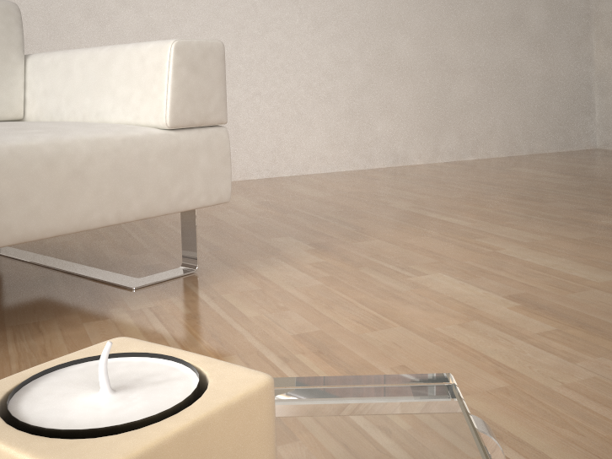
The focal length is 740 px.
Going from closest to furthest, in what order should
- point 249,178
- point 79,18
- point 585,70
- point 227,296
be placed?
point 227,296
point 79,18
point 249,178
point 585,70

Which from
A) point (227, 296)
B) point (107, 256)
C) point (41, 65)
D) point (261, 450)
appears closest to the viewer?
point (261, 450)

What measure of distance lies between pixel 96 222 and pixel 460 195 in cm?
180

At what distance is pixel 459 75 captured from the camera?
4077 millimetres

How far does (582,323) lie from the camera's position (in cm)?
144

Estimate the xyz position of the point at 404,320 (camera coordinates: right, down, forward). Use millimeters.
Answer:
(191, 172, 1495)

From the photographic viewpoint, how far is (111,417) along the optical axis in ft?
0.64

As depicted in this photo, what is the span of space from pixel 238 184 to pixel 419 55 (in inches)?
50.1

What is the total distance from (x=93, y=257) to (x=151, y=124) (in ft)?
2.01

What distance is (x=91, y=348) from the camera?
24 centimetres

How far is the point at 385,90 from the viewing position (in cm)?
390

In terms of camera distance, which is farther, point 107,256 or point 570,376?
point 107,256

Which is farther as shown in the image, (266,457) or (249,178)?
(249,178)

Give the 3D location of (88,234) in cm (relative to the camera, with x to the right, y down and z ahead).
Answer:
(-70, 2, 243)

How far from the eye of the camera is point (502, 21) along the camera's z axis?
4.14 metres

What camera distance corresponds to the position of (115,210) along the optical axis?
1.53 m

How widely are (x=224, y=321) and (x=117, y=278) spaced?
1.50 ft

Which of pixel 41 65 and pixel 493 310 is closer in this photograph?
pixel 493 310

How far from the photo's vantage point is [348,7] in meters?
3.73

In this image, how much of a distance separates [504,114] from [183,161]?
3006 mm

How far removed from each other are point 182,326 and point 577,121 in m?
3.63

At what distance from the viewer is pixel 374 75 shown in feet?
12.7

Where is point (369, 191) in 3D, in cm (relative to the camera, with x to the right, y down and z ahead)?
(27, -16, 314)
